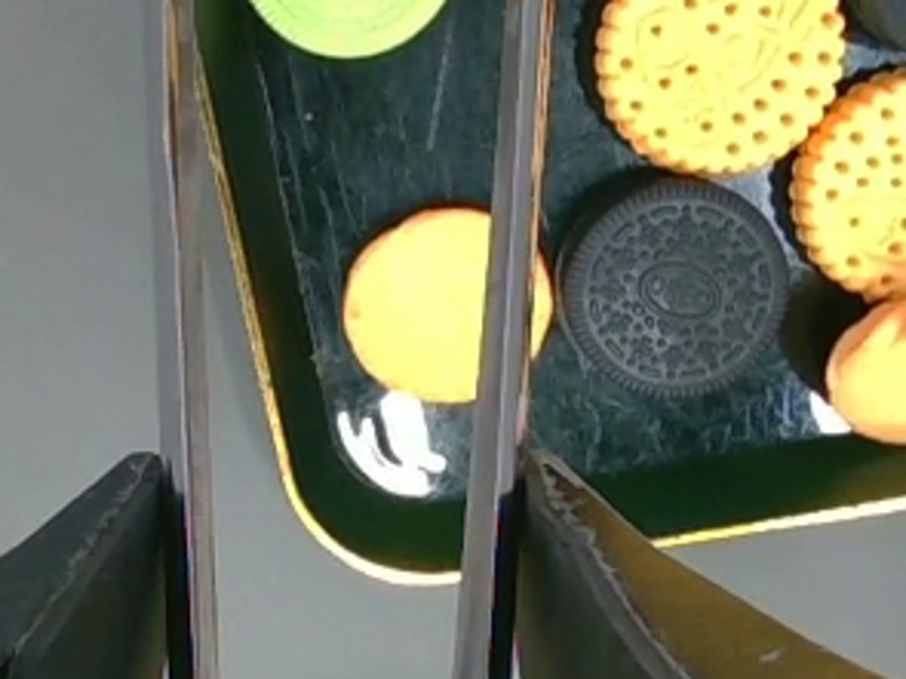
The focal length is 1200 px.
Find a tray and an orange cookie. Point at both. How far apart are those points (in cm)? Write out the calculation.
Tray: pixel (333, 149), depth ≈ 25.2 cm
Orange cookie: pixel (723, 32), depth ≈ 23.0 cm
Offset across the image ≈ 7.7 cm
Depth offset = 25.2 − 23.0 = 2.2 cm
Distance = √(offset across the image² + depth offset²) = √(7.7² + 2.2²) = 8.0 cm
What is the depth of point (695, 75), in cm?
23.2
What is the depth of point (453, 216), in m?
0.246
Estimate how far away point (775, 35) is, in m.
0.230
